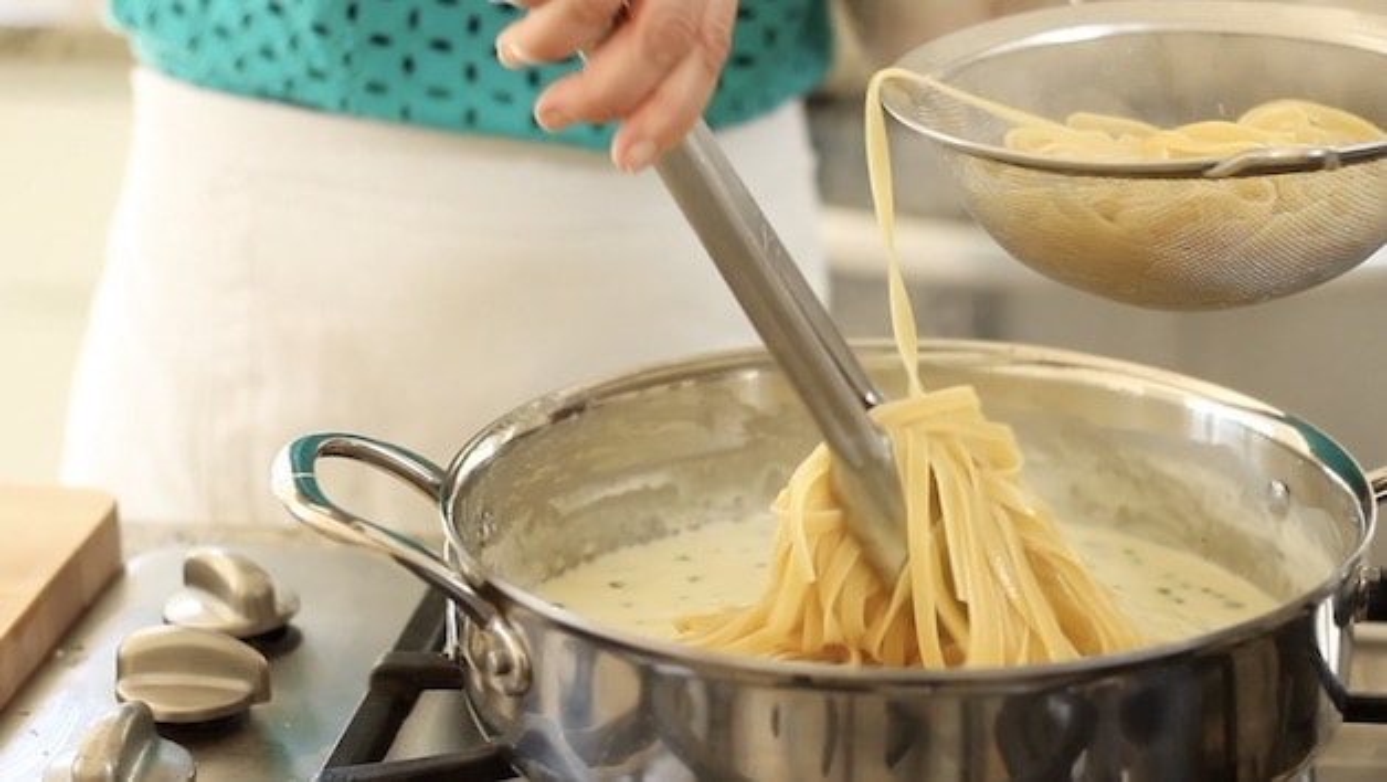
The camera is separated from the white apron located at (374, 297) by 138.7 cm.
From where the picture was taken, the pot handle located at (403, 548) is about 100.9 cm away.
